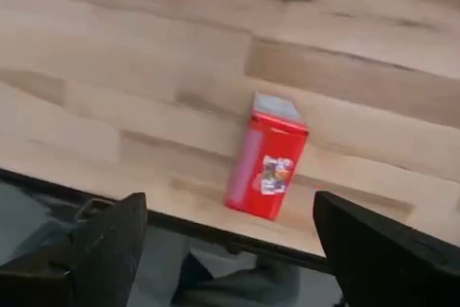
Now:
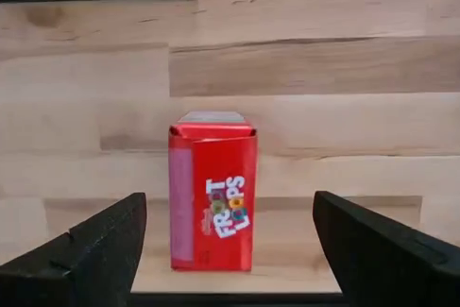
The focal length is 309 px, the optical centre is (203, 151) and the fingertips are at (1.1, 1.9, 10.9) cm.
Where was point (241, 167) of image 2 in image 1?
[291, 154]
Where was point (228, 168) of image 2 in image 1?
[282, 152]
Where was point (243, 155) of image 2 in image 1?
[295, 147]
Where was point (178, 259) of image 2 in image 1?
[231, 200]
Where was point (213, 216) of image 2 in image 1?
[262, 179]
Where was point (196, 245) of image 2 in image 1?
[246, 194]
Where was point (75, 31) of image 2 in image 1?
[180, 2]
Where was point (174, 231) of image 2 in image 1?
[233, 182]
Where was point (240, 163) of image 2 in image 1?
[291, 151]
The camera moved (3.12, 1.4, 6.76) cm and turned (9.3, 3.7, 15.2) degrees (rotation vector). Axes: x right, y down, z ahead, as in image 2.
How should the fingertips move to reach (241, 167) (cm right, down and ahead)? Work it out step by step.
In image 1: (291, 154)
Lens distortion: small
Without the rotation = (291, 154) rotated by (-9.3, -3.7, -15.2) degrees = (275, 183)
Parallax in x = 275 - 241 = 34 px
Pixels from centre = 275 - 203 = 72 px
Depth = (focal length * move right - pixels from centre * move ahead) / parallax = (309 * 3.12 - 72 * 6.76) / 34 = (964.08 - 486.72) / 34 = 477.36 / 34 = 14.0 cm
Right of the camera = (x - centre x) * depth / focal length = (241 - 203) * 14.0 / 309 = 1.7 cm
Down from the camera = (y - centre y) * depth / focal length = (167 - 151) * 14.0 / 309 = 0.7 cm
Offset = (right, down, depth) - fingertips = (1.7, 0.7, 14.0) - (1.1, 1.9, 10.9) = (0.6, -1.2, 3.1) cm
Would the fingertips close on that exact spot? no
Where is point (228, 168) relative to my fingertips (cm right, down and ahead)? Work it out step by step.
In image 1: (282, 152)
Lens distortion: small
Without the rotation = (282, 152) rotated by (-9.3, -3.7, -15.2) degrees = (266, 183)
Parallax in x = 266 - 228 = 38 px
Pixels from centre = 266 - 203 = 63 px
Depth = (focal length * move right - pixels from centre * move ahead) / parallax = (309 * 3.12 - 63 * 6.76) / 38 = (964.08 - 425.88) / 38 = 538.2 / 38 = 14.2 cm
Right of the camera = (x - centre x) * depth / focal length = (228 - 203) * 14.2 / 309 = 1.1 cm
Down from the camera = (y - centre y) * depth / focal length = (168 - 151) * 14.2 / 309 = 0.8 cm
Offset = (right, down, depth) - fingertips = (1.1, 0.8, 14.2) - (1.1, 1.9, 10.9) = (0.0, -1.1, 3.3) cm
Would the fingertips close on that exact spot? no
